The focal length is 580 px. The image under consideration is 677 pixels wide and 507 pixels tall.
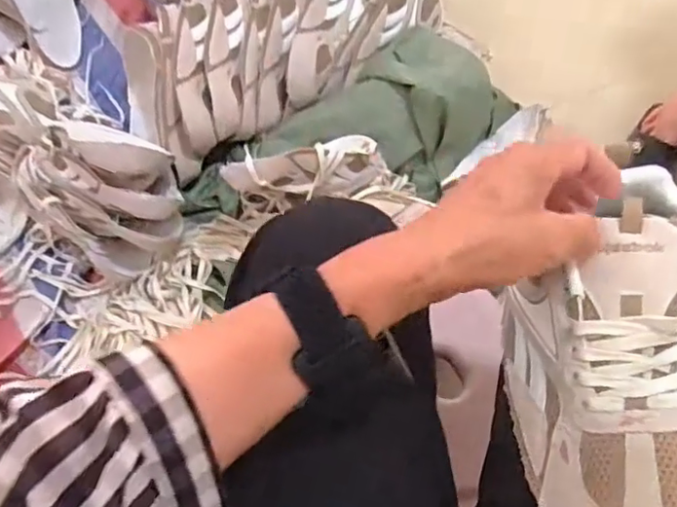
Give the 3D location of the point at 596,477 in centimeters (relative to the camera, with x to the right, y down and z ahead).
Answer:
(13.5, 11.7, 27.6)

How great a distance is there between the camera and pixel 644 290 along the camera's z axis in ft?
0.976

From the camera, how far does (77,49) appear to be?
3.802 feet

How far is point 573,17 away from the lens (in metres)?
1.249

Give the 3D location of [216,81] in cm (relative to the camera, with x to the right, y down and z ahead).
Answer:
(-16.7, -23.6, 90.5)

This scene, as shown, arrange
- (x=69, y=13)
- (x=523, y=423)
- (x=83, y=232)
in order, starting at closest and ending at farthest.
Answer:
1. (x=523, y=423)
2. (x=83, y=232)
3. (x=69, y=13)

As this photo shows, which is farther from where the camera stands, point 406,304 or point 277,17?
point 277,17

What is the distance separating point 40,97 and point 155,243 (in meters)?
0.264

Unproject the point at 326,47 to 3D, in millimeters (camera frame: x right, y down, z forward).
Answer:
(-10, -302, 952)

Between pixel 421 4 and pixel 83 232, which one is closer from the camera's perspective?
pixel 83 232

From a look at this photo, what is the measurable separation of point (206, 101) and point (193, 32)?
0.103m

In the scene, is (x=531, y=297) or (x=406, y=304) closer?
(x=406, y=304)

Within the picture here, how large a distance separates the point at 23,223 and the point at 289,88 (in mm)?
459

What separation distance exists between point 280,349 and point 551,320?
0.169m

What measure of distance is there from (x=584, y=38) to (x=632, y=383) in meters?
1.133

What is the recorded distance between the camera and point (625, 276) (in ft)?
0.998

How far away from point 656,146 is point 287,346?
35.26 inches

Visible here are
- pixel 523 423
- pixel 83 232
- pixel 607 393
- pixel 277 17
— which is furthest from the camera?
pixel 277 17

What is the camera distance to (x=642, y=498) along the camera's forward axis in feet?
0.847

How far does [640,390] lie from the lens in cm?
28.4

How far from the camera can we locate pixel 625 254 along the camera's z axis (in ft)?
1.007

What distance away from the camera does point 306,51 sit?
0.930 m

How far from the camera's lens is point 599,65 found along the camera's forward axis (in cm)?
121.4
